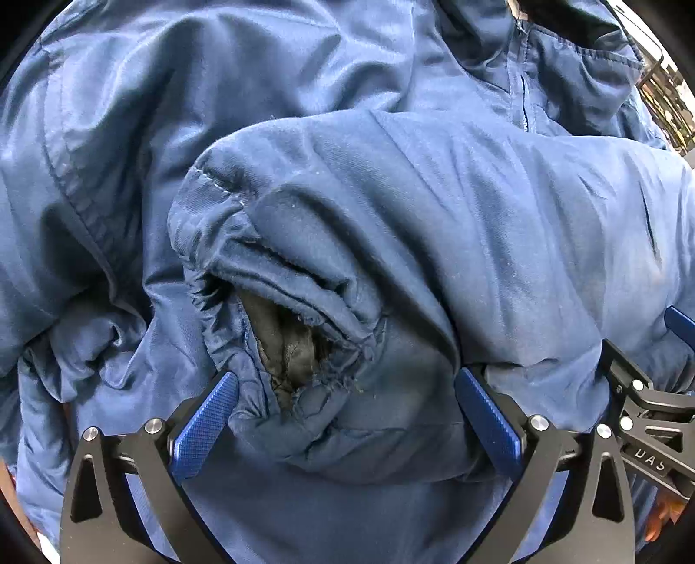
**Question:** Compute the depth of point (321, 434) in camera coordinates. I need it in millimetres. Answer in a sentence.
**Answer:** Looking through the camera, point (321, 434) is about 88 mm away.

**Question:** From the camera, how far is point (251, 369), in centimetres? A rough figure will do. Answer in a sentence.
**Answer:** From where the picture was taken, point (251, 369) is about 9 cm away.

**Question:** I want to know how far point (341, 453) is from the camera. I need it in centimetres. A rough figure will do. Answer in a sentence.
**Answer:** The distance from the camera to point (341, 453) is 9 cm.

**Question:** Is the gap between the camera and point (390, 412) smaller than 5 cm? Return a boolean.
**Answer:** False

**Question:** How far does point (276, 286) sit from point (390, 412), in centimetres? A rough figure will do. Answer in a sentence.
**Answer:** The distance separating point (390, 412) and point (276, 286) is roughly 6 cm.

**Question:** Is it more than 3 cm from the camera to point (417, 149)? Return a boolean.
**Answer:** True

